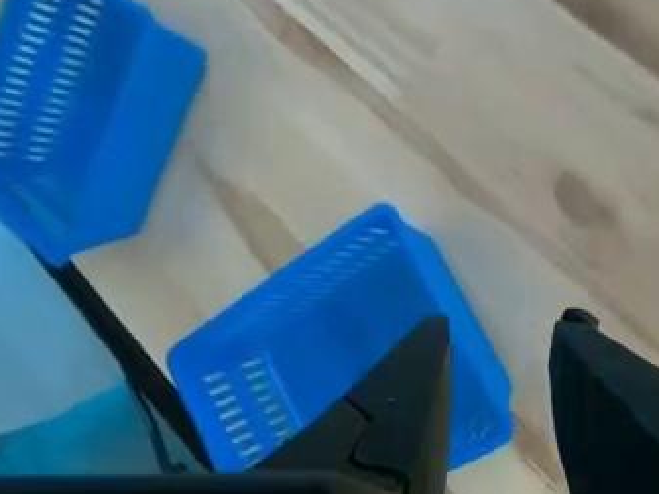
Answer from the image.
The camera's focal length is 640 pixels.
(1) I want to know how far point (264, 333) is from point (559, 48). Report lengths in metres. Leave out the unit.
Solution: 0.219
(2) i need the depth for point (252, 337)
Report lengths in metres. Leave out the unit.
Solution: 0.369
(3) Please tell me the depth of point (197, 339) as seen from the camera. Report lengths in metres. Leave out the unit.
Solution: 0.342
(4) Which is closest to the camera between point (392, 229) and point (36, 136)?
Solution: point (392, 229)
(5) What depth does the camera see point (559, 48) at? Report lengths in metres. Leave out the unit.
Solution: 0.285
